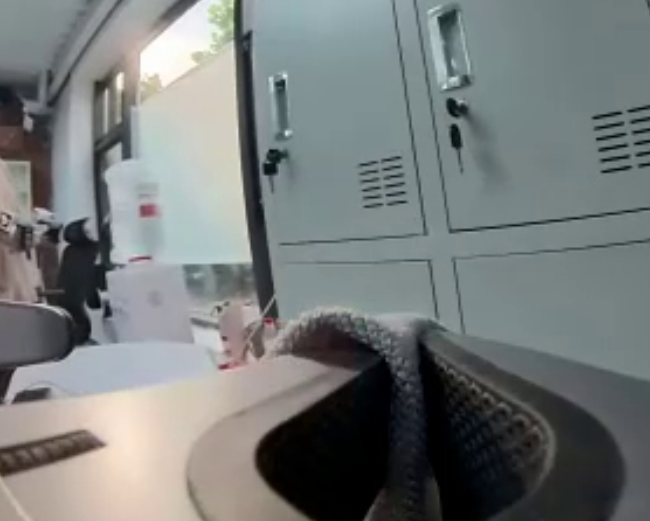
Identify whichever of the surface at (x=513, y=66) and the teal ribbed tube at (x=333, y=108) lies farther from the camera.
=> No teal ribbed tube in view, so I can't say.
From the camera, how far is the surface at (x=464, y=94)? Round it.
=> 0.34 meters
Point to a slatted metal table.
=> The camera can't see the slatted metal table from here.
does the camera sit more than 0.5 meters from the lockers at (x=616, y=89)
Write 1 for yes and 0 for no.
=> 0
